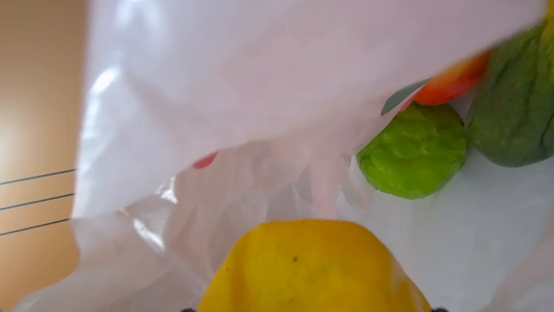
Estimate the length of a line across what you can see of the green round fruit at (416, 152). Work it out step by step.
Physical span ≈ 6.4 cm
Opposite edges: (379, 190), (457, 113)
Span in the image = √((457 − 379)² + (190 − 113)²) = 110 px
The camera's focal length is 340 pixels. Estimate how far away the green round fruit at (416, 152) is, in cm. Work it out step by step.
Depth = focal length × physical span ÷ span in the image = 340 × 6.4 ÷ 110 = 19.8 cm
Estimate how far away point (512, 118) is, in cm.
14.7
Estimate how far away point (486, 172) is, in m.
0.215
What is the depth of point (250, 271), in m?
0.084
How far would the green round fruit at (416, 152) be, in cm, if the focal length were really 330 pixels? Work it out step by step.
Depth = focal length × physical span ÷ span in the image = 330 × 6.4 ÷ 110 = 19.2 cm
